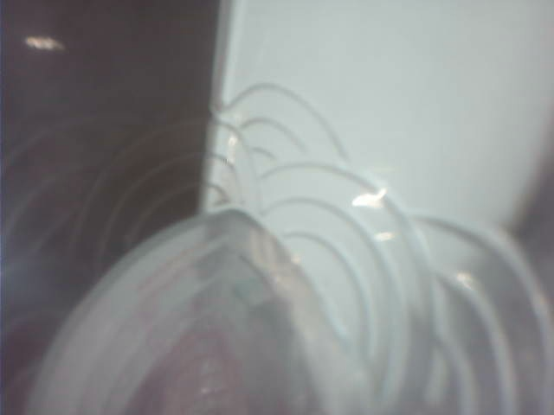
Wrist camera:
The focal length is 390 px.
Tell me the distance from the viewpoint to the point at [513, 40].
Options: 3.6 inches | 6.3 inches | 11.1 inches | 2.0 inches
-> 6.3 inches
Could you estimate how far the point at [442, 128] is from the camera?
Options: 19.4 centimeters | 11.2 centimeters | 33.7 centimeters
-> 19.4 centimeters
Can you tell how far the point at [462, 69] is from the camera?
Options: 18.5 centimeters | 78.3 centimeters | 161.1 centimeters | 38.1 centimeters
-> 18.5 centimeters
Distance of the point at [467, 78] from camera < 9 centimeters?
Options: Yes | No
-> No
